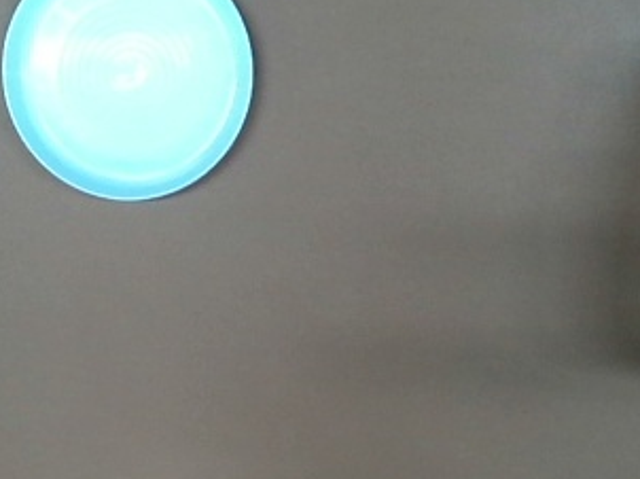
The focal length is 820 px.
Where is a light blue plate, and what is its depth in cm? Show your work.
Location: (130, 71)
Edges: (3, 71), (253, 71)
Size in pixels = 253 - 3 = 250 px
Actual size ≈ 18.3 cm
Depth = focal length · actual size / size in pixels = 820 · 18.3 / 250 = 60.0 cm
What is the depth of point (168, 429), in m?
0.662
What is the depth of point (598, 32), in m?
0.594
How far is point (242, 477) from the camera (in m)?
0.667
